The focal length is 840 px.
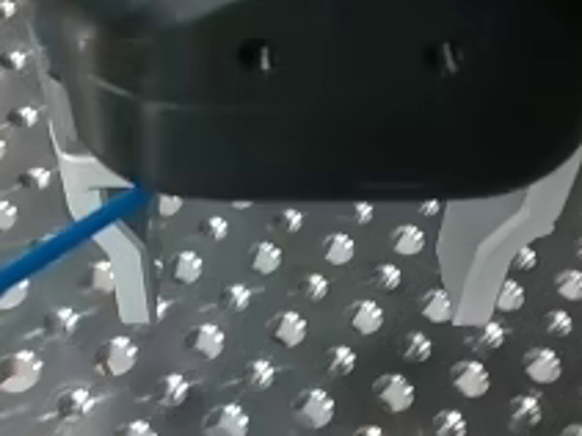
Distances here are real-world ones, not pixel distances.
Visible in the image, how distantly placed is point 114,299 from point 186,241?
0.080 feet

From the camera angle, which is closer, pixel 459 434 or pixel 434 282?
pixel 459 434

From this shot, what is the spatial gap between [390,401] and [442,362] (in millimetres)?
18

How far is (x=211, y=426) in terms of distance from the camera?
0.174 meters

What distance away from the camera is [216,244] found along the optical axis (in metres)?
0.203

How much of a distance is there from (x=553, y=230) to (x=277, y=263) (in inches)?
3.16

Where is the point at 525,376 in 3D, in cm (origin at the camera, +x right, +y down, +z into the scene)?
(5.6, 3.8, 20.2)

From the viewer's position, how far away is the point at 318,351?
0.192 metres

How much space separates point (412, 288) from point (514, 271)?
3.0 centimetres

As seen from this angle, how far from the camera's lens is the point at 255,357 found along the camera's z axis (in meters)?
0.187

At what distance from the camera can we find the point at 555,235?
0.761 ft

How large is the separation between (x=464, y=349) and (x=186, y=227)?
0.073m

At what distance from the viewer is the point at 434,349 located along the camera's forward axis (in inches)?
7.89

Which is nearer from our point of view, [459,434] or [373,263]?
[459,434]

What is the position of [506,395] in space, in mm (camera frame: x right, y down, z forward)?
(50, 42, 197)

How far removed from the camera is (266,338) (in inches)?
7.50

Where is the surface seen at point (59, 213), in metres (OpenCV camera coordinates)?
(-0.055, -0.001, 0.197)

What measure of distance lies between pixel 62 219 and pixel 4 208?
1.4cm

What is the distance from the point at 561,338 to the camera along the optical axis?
21.2 centimetres

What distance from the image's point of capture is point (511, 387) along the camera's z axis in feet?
0.654
